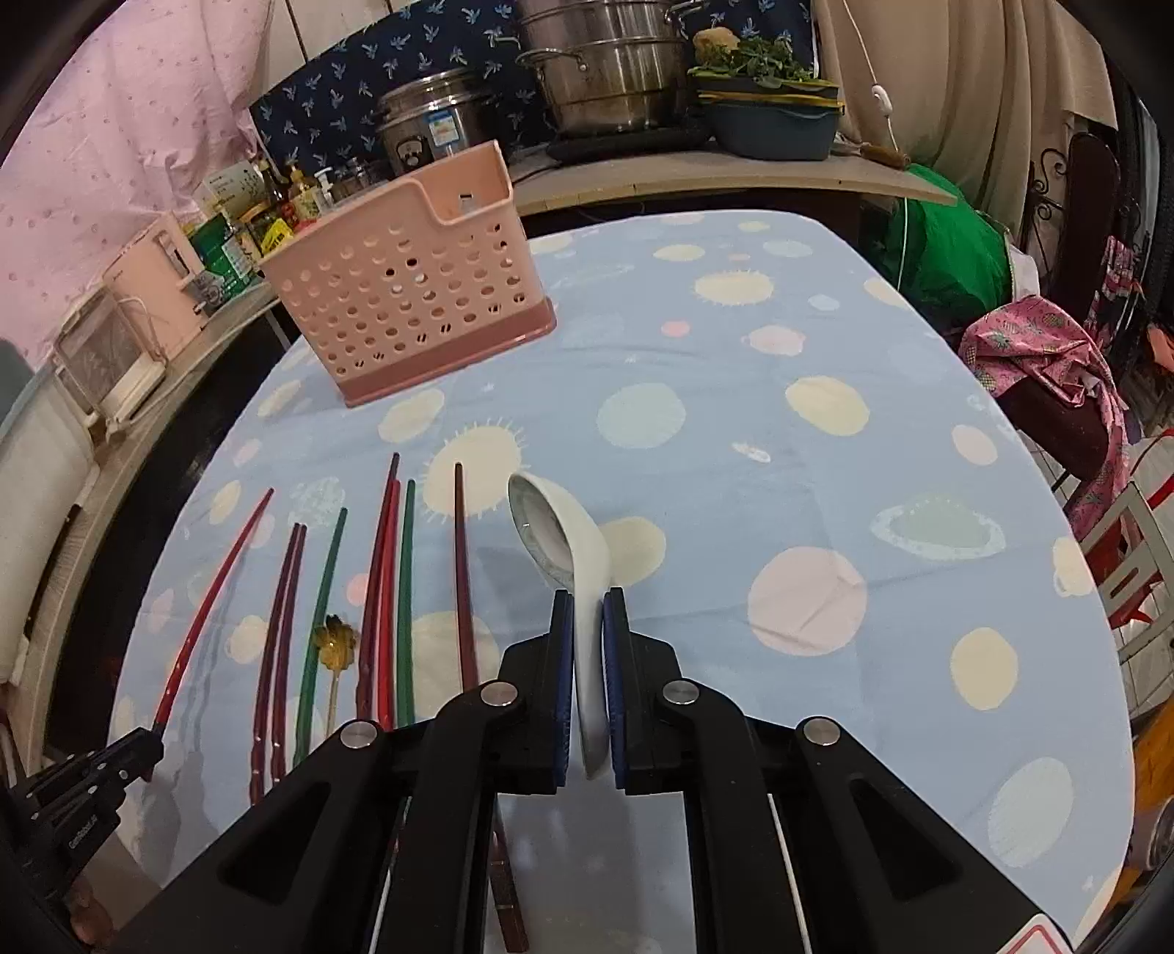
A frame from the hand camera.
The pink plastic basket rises 13.7 centimeters from the tabletop.
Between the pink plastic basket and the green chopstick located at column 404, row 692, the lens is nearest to the green chopstick.
